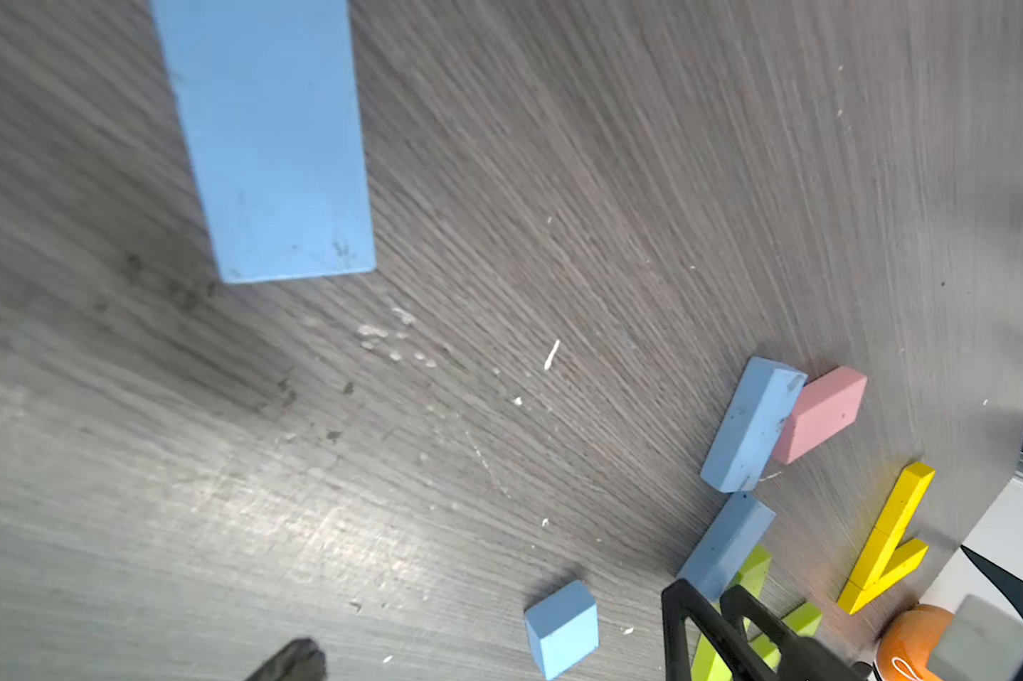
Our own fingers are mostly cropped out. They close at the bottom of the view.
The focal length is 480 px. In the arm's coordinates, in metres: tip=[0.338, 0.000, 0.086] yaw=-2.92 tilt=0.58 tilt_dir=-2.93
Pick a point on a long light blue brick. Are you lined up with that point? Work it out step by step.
Long light blue brick: at (268, 129)
Spot straight below the gripper: (417, 479)
Error right in the image ≈ -0.022 m
Error up in the image ≈ 0.090 m
Image right, in the arm's axes = (cos(yaw), sin(yaw)) = (cos(-2.92), sin(-2.92)) = (-0.976, -0.220)
Image up, in the arm's axes = (-sin(yaw), cos(yaw)) = (0.220, -0.976)
Move = error right × image right + error up × image up = -0.022 × (-0.976, -0.220) + 0.090 × (0.220, -0.976) = (0.041, -0.083) m
Goal = tip + move = (0.338, 0.000) + (0.041, -0.083) = (0.379, -0.083) m
Distance to move = √(0.041² + (-0.083)²) = 0.093 m
Lined up (within 0.02 m)? 0.093 ≥ 0.02, so no
